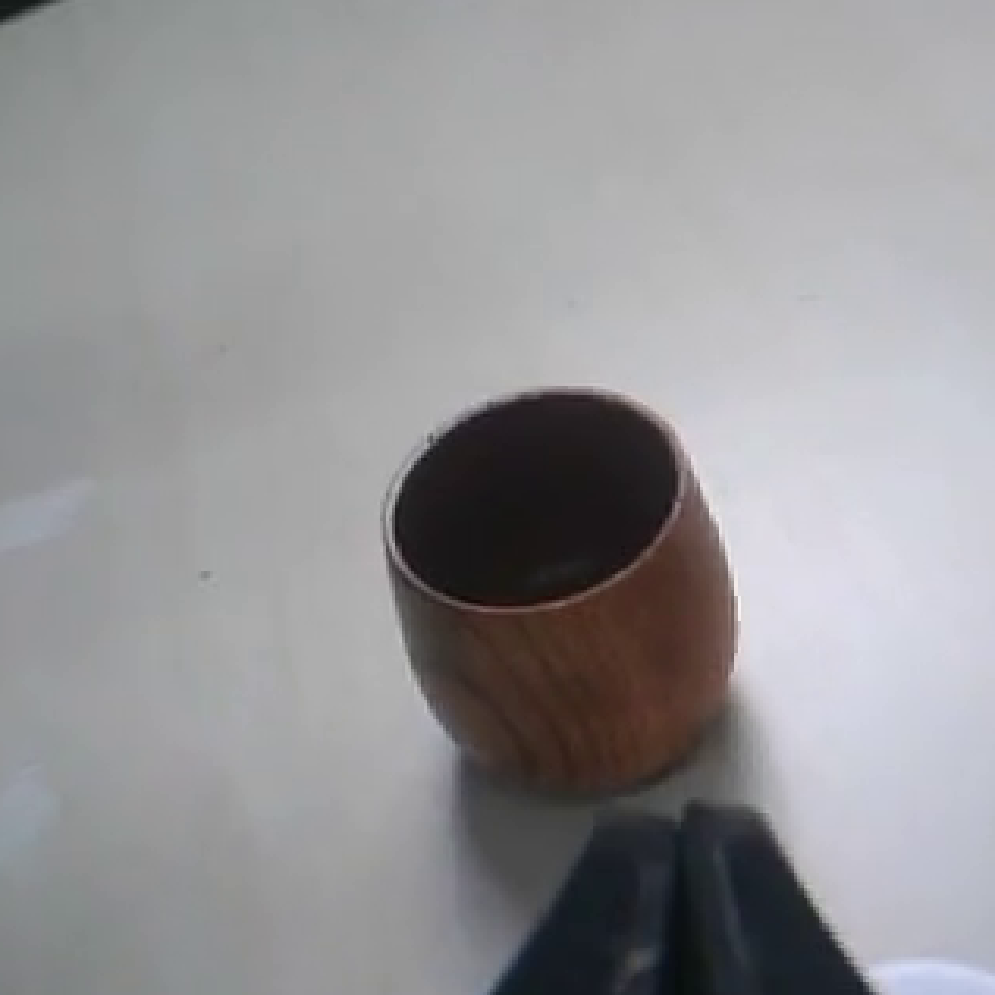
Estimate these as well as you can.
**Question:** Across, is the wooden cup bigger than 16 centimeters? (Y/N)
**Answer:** N

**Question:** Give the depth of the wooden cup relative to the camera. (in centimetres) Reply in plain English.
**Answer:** Roughly 36.3 centimeters from the viewpoint.

